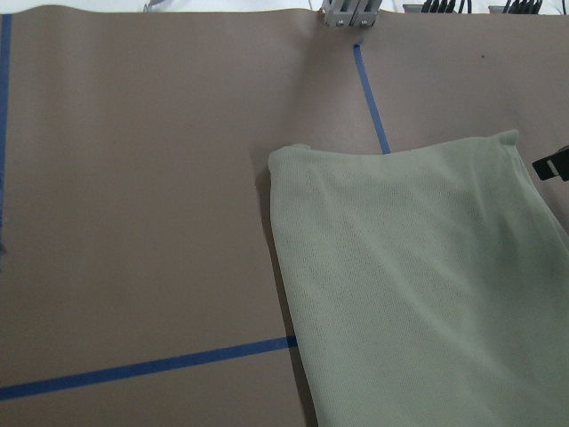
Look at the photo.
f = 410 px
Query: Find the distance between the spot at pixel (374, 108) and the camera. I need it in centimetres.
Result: Looks like 49.8 centimetres.
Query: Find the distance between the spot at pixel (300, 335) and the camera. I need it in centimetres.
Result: Looks like 37.8 centimetres.
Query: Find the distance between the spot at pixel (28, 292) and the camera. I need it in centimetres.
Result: Looks like 35.4 centimetres.
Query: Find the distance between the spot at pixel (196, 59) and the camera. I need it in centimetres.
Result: Looks like 47.6 centimetres.
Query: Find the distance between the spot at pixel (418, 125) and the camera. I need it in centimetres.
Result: Looks like 50.2 centimetres.
